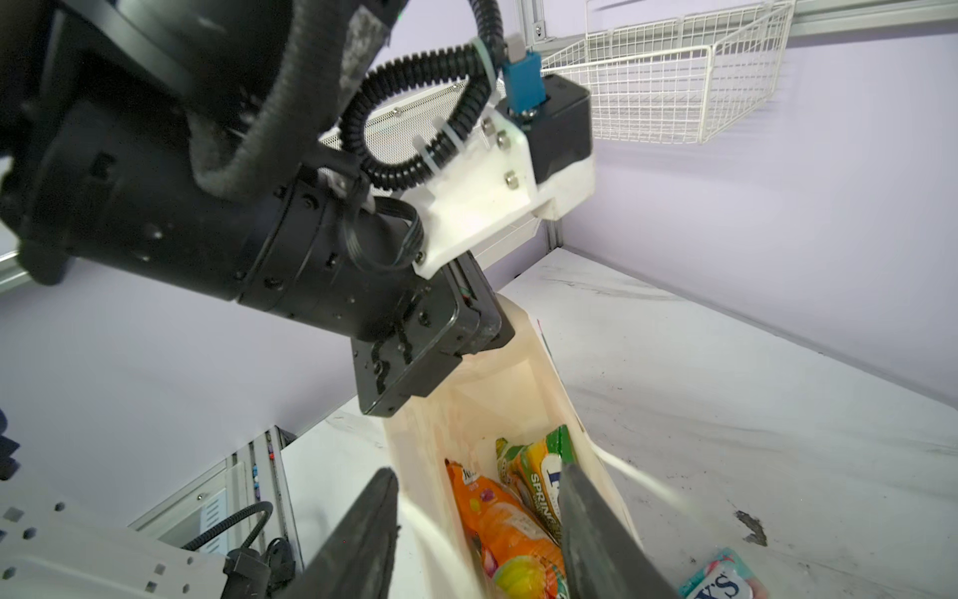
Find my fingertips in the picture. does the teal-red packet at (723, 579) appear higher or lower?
The teal-red packet at (723, 579) is lower in the picture.
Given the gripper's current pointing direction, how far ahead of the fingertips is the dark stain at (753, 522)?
15.1 cm in the pointing direction.
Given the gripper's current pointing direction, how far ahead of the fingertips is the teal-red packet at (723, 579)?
10.5 cm in the pointing direction.
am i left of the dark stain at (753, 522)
Yep.
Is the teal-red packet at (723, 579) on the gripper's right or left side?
It's right for the teal-red packet at (723, 579).
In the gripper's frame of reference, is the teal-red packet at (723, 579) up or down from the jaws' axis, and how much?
Move 28.7 cm down.
